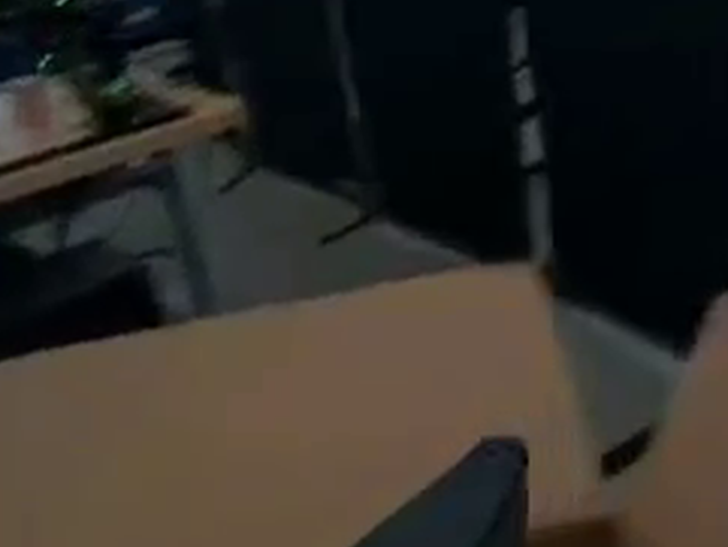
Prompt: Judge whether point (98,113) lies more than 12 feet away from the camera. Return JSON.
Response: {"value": false}

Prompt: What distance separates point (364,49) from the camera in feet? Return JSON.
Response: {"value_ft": 10.4}

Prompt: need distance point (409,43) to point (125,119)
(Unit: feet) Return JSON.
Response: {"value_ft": 2.8}

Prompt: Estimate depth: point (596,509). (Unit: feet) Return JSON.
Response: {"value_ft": 1.3}

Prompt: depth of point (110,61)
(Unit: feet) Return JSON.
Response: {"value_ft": 9.4}

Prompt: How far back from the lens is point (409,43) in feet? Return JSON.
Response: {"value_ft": 9.6}

